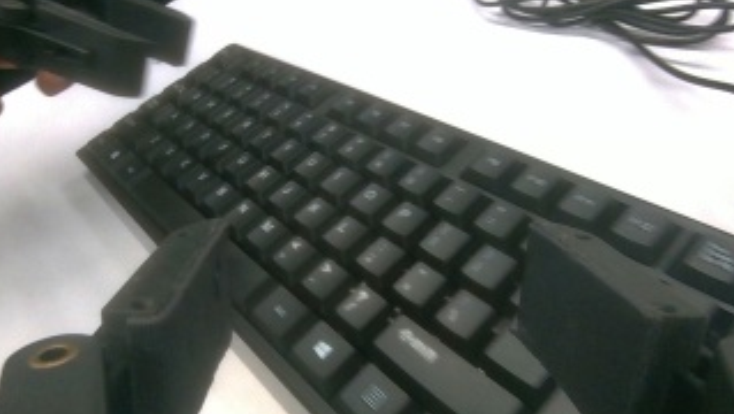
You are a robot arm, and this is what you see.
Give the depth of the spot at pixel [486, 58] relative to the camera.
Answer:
Around 11.6 inches
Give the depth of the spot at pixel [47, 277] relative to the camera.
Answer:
Around 9.6 inches
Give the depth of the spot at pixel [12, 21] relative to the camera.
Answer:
Around 6.6 inches
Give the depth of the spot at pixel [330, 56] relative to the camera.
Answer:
Around 13.3 inches
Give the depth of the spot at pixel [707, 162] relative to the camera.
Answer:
Around 8.2 inches
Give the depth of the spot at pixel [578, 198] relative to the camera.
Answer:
Around 7.1 inches
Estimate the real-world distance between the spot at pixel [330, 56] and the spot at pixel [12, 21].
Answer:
Around 7.9 inches
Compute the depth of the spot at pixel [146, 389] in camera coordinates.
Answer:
Around 2.6 inches
